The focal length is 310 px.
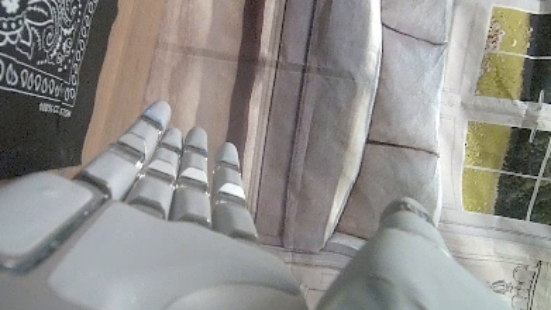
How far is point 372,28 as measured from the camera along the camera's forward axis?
560 millimetres

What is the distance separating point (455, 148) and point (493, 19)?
22.2cm

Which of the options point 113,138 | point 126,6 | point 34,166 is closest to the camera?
point 34,166

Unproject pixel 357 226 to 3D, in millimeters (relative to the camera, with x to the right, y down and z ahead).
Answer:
(139, 116, 596)

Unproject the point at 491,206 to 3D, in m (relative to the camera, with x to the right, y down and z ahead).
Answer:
(0.388, 0.087, 0.665)

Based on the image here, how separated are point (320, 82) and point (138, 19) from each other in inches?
12.30

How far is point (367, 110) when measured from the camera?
0.566 m

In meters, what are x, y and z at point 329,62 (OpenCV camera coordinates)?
(0.086, -0.146, 0.557)

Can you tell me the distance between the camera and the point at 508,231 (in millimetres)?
670

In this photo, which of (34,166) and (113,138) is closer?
(34,166)

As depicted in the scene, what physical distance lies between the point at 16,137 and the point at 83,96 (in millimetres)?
97

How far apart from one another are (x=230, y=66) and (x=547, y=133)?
1.849 feet

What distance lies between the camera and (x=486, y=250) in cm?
65.5

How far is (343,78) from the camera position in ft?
1.835

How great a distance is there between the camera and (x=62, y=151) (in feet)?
0.780

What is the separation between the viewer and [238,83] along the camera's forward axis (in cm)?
54.3

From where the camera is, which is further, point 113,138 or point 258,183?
point 258,183

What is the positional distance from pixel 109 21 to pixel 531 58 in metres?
0.703

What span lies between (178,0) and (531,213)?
72.9 centimetres

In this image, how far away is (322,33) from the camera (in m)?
0.552

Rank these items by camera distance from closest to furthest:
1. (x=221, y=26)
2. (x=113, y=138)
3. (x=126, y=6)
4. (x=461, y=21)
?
1. (x=126, y=6)
2. (x=113, y=138)
3. (x=221, y=26)
4. (x=461, y=21)

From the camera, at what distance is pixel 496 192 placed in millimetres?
664

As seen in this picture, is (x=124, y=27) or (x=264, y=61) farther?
(x=264, y=61)
